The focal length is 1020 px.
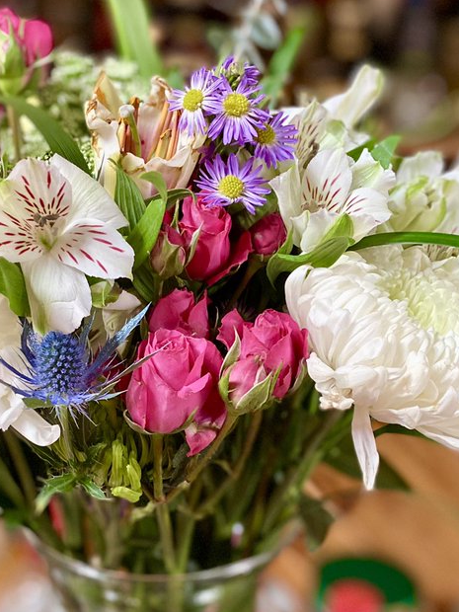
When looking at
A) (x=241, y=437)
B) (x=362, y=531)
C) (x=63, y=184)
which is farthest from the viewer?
(x=362, y=531)

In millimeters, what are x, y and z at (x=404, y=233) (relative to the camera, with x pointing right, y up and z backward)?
(70, 29, -419)

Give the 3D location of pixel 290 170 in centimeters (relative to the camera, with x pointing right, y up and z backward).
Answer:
(2, 5, -42)

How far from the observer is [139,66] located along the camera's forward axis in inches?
21.9

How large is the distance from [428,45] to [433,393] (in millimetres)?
1789

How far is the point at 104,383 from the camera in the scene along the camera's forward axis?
387 mm

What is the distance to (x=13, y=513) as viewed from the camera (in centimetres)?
50

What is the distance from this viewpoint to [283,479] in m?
0.53

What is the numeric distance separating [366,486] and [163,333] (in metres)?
0.11

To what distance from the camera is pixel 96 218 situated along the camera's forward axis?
37 centimetres

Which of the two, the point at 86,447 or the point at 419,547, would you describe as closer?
the point at 86,447

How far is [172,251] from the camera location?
0.40 m

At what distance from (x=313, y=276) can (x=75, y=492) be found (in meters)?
0.18

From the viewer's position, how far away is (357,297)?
39cm

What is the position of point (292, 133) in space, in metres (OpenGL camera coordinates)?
(0.03, 0.07, -0.42)

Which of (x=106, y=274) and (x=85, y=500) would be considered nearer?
(x=106, y=274)

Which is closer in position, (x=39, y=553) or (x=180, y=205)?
(x=180, y=205)

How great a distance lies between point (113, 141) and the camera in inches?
16.3

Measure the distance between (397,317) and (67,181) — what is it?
0.43ft

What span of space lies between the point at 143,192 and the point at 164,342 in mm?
71

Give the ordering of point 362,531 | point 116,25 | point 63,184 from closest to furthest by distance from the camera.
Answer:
1. point 63,184
2. point 116,25
3. point 362,531

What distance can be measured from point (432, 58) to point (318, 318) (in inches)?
71.0

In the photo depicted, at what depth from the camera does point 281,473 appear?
0.53m
